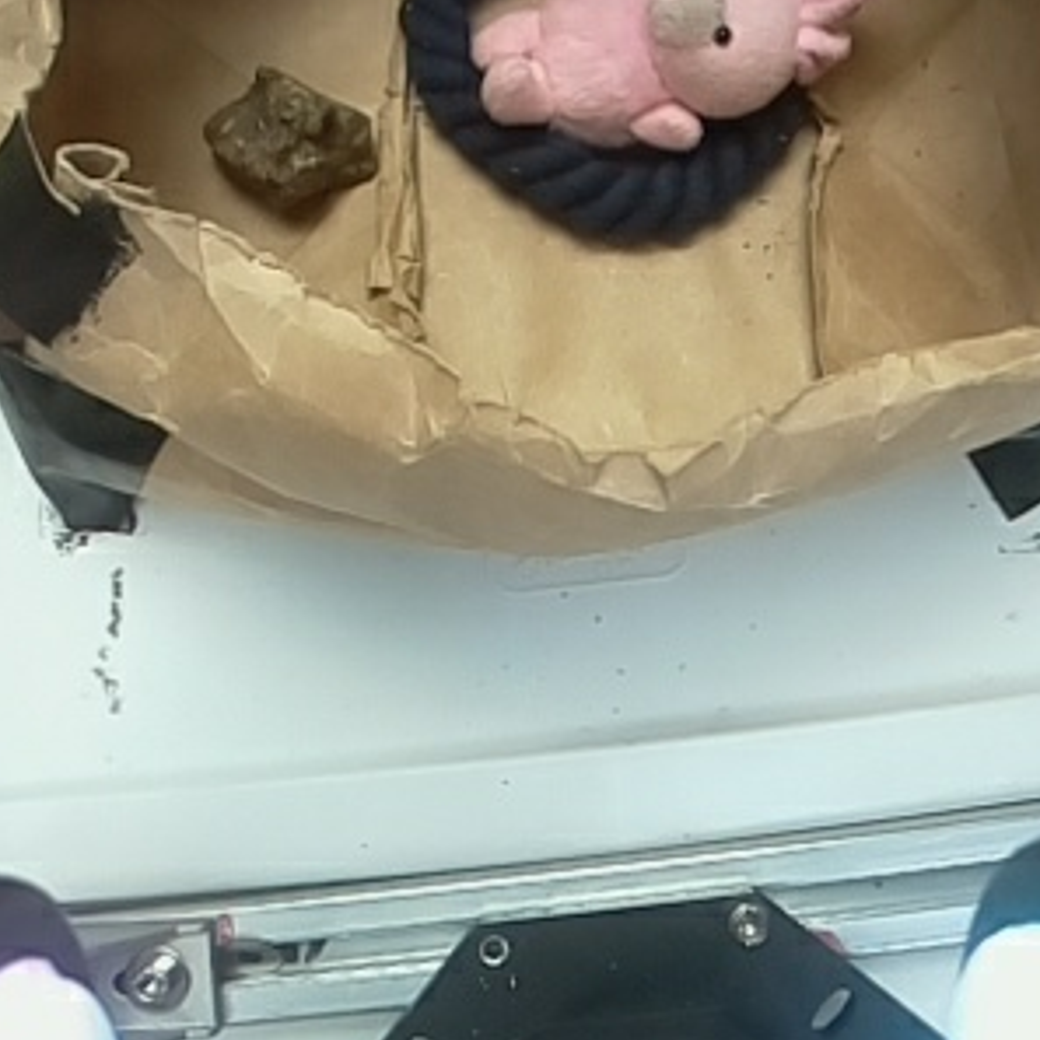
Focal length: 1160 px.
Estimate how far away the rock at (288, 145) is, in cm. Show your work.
Actual size ≈ 3.8 cm
Edge pixels: (220, 110), (359, 183)
Apparent size = √((359 − 220)² + (183 − 110)²) = 157 px
Distance = focal length × actual size ÷ apparent size = 1160 × 3.8 ÷ 157 = 28.1 cm
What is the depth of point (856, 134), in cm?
29.5
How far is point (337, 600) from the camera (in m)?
0.29
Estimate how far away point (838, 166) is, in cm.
29.1
